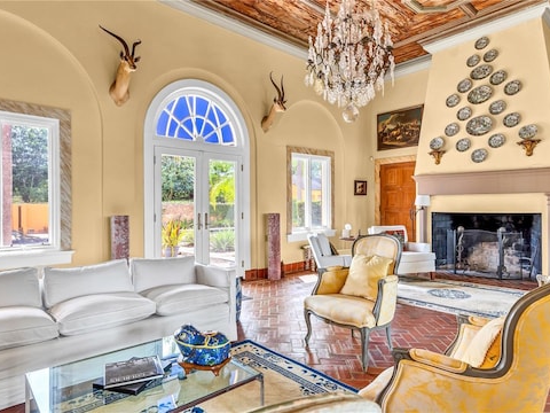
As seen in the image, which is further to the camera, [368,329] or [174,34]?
[174,34]

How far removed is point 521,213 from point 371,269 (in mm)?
4291

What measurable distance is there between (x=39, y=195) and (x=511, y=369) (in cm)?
452

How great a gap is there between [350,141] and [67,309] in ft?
22.1

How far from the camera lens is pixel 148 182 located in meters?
4.84

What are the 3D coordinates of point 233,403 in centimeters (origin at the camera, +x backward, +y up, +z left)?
(-239, -134, 29)

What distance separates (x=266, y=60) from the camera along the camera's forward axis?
6.34 m

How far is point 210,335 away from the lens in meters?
2.10

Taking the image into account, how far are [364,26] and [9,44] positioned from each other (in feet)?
12.8

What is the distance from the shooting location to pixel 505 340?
1.47 m

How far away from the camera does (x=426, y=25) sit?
6.29 meters

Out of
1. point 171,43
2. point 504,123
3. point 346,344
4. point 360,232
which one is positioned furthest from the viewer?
point 360,232

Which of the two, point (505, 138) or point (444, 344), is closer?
point (444, 344)

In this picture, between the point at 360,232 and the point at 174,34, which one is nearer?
the point at 174,34

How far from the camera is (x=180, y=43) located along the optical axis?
16.8 ft

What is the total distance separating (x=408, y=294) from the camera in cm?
525

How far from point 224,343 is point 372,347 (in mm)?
1807

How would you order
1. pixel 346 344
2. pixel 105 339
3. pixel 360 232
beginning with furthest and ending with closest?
1. pixel 360 232
2. pixel 346 344
3. pixel 105 339

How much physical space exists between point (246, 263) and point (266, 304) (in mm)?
1481

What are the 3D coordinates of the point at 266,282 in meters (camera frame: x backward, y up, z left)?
(-5.95, -1.29, 0.15)

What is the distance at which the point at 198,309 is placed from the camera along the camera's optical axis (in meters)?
3.22

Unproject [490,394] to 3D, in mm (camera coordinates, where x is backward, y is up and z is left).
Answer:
(-1449, -754, -866)

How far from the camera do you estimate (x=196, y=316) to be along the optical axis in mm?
3200
